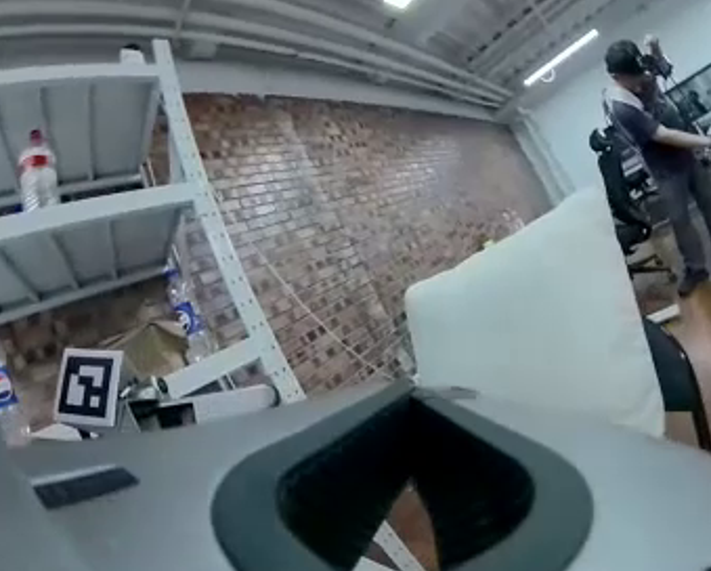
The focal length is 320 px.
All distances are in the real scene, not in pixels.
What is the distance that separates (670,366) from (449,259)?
2061 millimetres

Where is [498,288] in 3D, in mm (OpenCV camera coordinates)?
(224, 10, 469)

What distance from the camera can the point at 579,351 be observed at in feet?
1.221

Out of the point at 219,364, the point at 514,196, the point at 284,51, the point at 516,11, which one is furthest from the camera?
the point at 514,196

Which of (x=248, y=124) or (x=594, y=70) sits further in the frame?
(x=594, y=70)

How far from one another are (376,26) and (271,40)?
1.172 metres

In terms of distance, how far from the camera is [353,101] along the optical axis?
7.689 ft

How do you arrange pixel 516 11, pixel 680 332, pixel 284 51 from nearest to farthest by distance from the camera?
pixel 680 332 < pixel 284 51 < pixel 516 11

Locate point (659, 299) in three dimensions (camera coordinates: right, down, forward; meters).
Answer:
(2.065, 0.189, 1.605)

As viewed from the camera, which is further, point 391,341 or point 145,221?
point 391,341

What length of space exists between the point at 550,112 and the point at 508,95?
0.697m

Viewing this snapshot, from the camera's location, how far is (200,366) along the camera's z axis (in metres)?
0.702

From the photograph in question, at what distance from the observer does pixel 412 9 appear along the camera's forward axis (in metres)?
2.029

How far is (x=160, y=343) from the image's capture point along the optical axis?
0.813 metres

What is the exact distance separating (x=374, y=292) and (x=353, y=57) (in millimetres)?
1793

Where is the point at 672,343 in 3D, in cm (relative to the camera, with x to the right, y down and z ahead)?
(51.1, 12.2, 37.3)

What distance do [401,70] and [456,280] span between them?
2.633 metres

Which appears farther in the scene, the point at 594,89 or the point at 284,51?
the point at 594,89

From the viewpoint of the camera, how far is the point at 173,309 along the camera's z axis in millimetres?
1276

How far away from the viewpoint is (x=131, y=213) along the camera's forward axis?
67.9 cm

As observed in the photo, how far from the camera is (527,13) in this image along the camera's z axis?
240.0 centimetres

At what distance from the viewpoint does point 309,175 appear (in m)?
1.849

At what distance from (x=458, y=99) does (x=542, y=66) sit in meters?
1.332
